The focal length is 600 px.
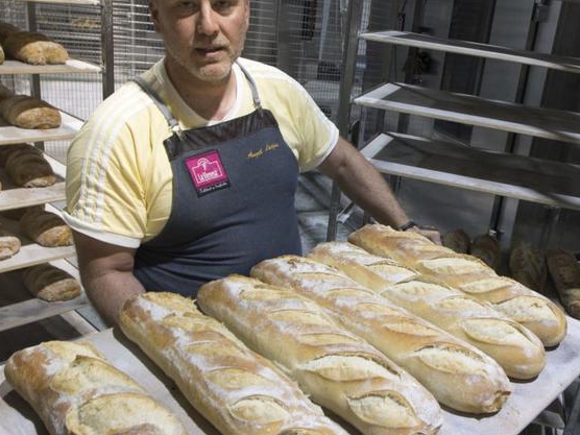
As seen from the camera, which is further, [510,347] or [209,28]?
[209,28]

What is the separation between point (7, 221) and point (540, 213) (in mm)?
3098

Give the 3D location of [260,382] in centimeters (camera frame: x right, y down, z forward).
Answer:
(-5, 28, 105)

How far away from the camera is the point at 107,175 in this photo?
1.50 metres

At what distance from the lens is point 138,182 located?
60.5 inches

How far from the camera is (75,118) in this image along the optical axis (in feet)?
9.15

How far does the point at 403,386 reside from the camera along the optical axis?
1.05 meters

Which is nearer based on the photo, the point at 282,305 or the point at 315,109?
the point at 282,305

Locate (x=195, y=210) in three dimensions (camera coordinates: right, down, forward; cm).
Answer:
(-23, -2, 159)

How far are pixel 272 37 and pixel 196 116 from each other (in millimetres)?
3272

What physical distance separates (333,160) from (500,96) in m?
2.24

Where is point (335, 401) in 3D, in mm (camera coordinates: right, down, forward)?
(85, 330, 1070)

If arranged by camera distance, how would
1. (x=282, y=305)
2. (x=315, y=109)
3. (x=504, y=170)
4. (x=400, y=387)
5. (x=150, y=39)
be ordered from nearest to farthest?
1. (x=400, y=387)
2. (x=282, y=305)
3. (x=315, y=109)
4. (x=504, y=170)
5. (x=150, y=39)

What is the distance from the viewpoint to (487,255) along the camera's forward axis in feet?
8.68

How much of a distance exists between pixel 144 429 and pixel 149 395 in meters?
0.12

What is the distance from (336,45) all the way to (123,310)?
13.9ft

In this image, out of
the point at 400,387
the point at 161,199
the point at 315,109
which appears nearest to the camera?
the point at 400,387

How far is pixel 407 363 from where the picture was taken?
1174 millimetres

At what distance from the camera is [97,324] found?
11.3ft

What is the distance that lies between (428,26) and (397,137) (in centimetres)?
187

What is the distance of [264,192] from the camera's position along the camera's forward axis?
1.72m

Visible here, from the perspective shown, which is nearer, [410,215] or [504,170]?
[504,170]

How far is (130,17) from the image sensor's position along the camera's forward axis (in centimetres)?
443
